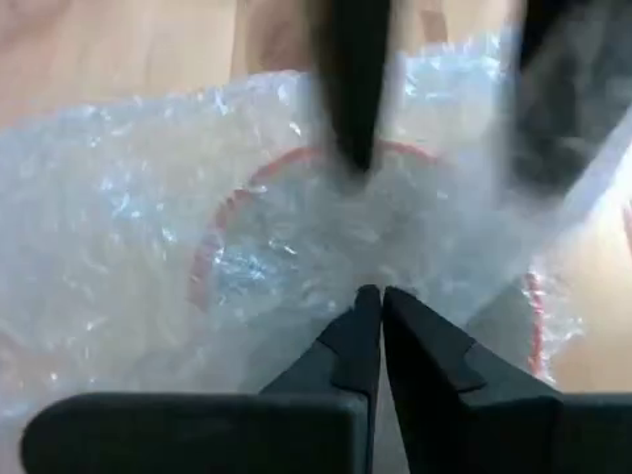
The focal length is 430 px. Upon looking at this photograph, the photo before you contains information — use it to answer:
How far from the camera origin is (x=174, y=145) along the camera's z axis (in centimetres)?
21.7

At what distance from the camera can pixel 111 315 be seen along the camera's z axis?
18.8 centimetres

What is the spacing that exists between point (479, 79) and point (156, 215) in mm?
195

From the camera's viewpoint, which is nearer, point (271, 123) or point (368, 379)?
point (368, 379)

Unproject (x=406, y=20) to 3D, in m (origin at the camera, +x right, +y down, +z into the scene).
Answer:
(0.056, -0.133, 0.258)

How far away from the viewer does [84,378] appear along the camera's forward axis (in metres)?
0.177

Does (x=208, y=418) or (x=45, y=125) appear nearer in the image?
(x=208, y=418)

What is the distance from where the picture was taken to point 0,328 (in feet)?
0.583

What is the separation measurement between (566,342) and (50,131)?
262 millimetres

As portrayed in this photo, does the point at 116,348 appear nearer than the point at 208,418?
No

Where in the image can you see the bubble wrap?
(379, 263)

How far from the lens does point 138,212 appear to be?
0.204 metres

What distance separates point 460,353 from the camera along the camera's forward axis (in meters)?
0.068

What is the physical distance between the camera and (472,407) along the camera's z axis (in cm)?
5.1

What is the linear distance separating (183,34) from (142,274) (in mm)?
126

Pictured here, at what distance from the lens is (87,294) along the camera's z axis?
0.189 metres

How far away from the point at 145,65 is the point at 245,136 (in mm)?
59

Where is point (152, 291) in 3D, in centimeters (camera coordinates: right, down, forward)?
(-7.1, 2.4, 19.4)
